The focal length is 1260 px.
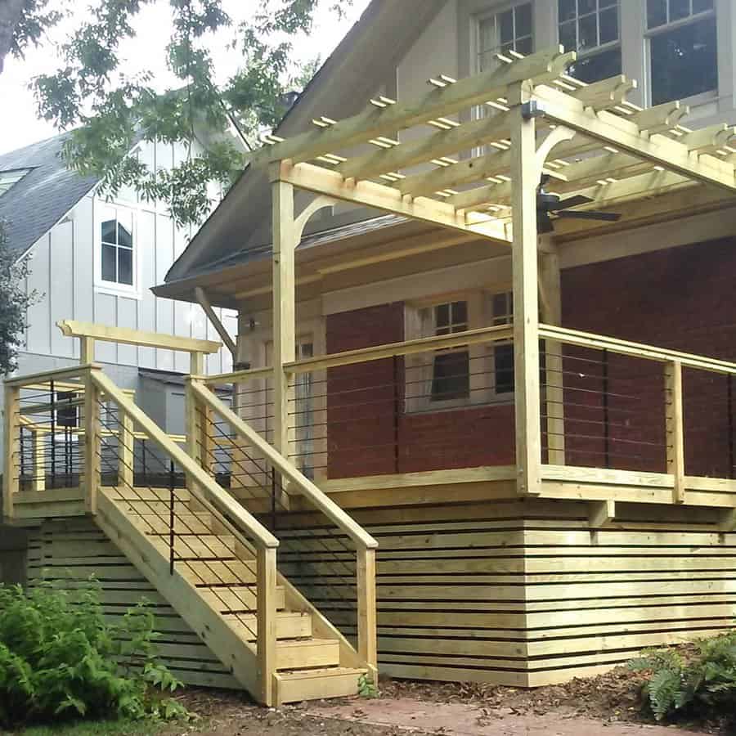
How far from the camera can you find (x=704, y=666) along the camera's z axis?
7.83 meters

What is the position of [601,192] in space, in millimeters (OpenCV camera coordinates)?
(2262, -1699, 12164)

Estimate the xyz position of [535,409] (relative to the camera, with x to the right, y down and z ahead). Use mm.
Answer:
(1168, 289, 8773)

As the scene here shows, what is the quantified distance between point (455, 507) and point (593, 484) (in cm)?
105

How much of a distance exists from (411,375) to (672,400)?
15.0ft

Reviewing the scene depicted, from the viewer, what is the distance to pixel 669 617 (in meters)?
10.2

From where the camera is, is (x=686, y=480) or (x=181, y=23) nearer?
(x=686, y=480)

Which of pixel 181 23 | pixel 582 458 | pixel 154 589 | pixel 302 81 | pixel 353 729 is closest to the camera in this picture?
pixel 353 729

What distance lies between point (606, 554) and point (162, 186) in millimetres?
14629

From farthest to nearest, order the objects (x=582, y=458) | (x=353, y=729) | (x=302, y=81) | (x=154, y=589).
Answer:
(x=302, y=81)
(x=582, y=458)
(x=154, y=589)
(x=353, y=729)

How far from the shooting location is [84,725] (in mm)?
7875

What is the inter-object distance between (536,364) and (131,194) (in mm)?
16061

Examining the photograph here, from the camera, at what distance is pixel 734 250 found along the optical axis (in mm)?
11484

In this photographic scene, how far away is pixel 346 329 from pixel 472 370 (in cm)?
194

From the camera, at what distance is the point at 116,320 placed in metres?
22.7

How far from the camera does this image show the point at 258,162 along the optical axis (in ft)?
36.1

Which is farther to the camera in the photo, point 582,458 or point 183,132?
point 183,132

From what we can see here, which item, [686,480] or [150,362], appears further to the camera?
[150,362]

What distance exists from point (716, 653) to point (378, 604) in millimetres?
2956

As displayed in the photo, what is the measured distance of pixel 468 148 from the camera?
10055 mm

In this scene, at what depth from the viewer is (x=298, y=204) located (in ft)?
53.3

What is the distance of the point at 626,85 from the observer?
912 cm

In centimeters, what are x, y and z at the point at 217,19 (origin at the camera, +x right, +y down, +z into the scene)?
(-251, -583, 2098)
